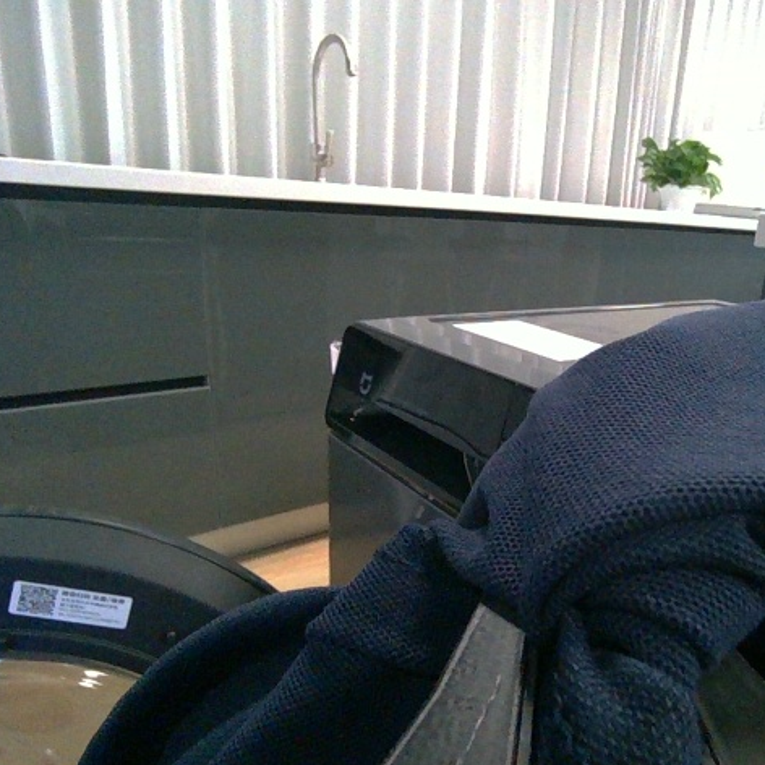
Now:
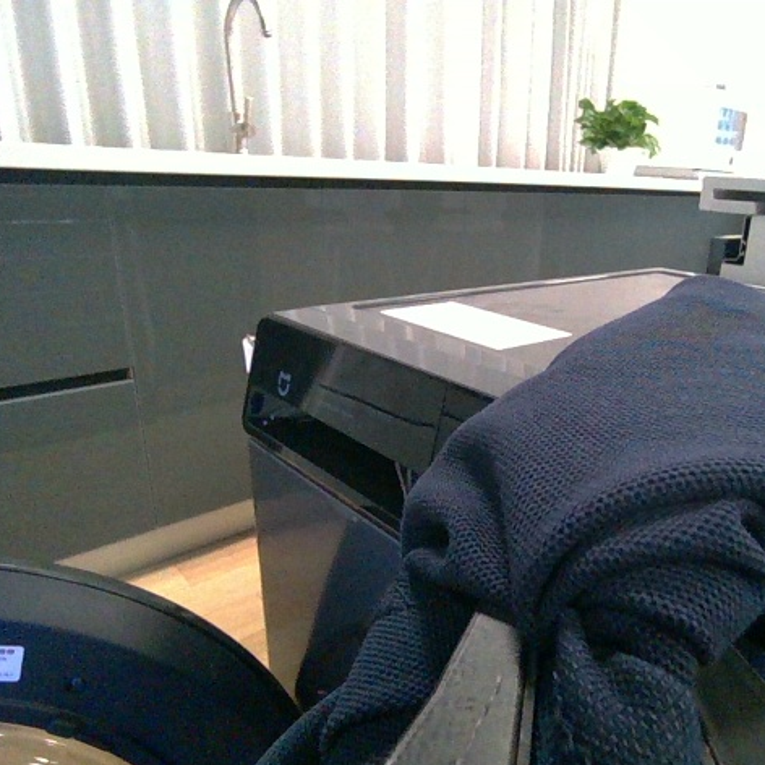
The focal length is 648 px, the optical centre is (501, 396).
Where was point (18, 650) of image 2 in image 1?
[128, 601]
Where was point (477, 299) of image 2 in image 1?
[539, 318]
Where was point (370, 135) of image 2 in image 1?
[438, 168]
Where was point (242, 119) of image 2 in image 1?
[322, 150]
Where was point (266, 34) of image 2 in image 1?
[351, 74]
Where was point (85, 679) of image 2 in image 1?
[178, 635]
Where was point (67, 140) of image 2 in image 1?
[166, 165]
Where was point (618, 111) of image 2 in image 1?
[680, 150]
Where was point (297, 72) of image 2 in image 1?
[375, 108]
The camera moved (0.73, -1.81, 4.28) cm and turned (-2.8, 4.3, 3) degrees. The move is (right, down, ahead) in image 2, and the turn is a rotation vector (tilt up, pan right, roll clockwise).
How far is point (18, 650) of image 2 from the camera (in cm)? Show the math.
Match in image 1: (128, 601)
Lens distortion: small
Corrected for the turn = (128, 601) rotated by (2.8, -4.3, -3) degrees = (78, 596)
Shift in x = 78 - 18 = 60 px
Pixels from centre = 78 - 501 = -423 px
Depth = (focal length * move right - pixels from centre * move ahead) / shift = (648 * 0.73 - (-423) * 4.28) / 60 = (473.04 - (-1810.44)) / 60 = 2283.48 / 60 = 38.1 cm
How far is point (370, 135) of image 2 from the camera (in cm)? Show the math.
Match in image 1: (438, 168)
Lens distortion: small
Corrected for the turn = (438, 168) rotated by (2.8, -4.3, -3) degrees = (374, 134)
Shift in x = 374 - 370 = 4 px, too small to triangulate
Depth by eye ≈ 202.2 cm
